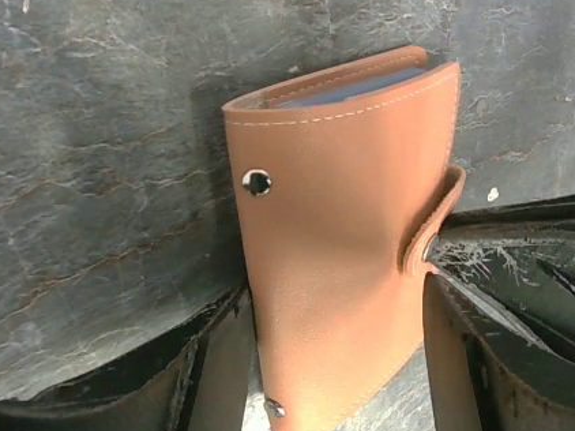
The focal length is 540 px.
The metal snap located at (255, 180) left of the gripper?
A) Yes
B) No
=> A)
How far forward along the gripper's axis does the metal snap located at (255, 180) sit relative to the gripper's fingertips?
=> 5 mm
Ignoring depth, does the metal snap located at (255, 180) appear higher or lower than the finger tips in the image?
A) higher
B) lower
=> A)
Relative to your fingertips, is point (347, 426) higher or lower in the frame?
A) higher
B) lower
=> B)
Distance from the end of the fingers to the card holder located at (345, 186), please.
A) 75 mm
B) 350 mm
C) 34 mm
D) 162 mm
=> C)
